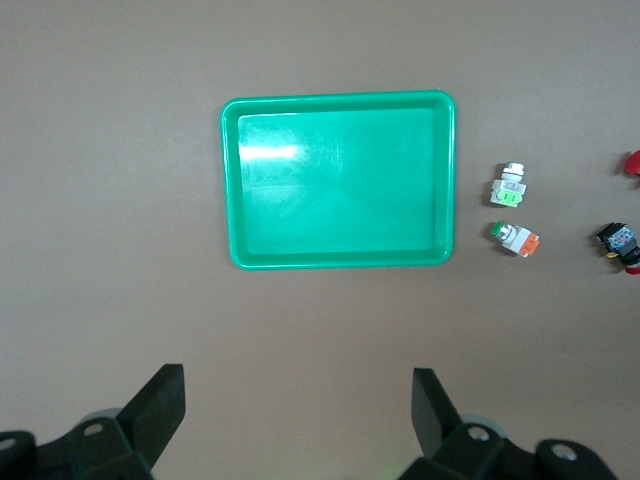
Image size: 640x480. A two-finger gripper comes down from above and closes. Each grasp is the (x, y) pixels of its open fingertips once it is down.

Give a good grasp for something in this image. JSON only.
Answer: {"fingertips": [[479, 176], [532, 190]]}

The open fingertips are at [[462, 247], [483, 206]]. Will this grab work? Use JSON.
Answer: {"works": false, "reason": "misses"}

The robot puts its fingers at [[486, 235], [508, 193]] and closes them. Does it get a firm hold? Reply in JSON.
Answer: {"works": false, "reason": "slips"}

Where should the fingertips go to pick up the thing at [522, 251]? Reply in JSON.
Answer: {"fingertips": [[501, 253], [520, 220]]}

